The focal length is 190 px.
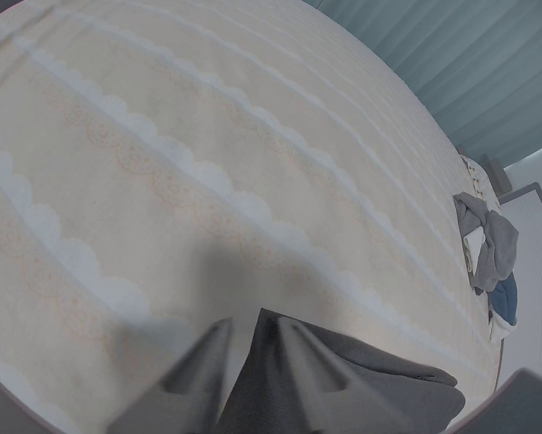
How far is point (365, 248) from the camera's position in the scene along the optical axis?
147 millimetres

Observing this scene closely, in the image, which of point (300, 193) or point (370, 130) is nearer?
point (300, 193)

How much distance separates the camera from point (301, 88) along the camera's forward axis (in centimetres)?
18.8

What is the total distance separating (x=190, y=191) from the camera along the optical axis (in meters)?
0.098

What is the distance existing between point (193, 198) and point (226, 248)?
0.032 m

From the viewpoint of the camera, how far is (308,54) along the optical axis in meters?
0.249

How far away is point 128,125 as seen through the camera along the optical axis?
0.093 m

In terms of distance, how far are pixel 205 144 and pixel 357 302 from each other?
0.147 meters

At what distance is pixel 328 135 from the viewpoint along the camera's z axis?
17.6cm

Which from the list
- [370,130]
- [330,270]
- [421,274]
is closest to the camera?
[330,270]

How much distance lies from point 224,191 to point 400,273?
0.563ft

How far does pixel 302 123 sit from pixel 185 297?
0.531 ft

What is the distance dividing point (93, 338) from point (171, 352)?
1.44 inches

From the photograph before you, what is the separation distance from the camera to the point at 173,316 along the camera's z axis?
0.075 metres

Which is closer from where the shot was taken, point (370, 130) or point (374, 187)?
point (374, 187)

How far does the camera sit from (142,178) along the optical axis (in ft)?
0.290

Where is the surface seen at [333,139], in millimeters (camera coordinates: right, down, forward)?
(60, -74, 177)

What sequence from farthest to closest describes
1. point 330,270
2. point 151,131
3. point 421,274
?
point 421,274
point 330,270
point 151,131

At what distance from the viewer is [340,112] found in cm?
20.8

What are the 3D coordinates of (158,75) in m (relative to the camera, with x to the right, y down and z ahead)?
(-0.084, -0.110, 0.114)

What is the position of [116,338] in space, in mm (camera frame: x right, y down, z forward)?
(-66, 53, 60)

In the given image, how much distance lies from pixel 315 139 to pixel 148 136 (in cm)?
13.1

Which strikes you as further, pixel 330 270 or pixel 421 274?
pixel 421 274
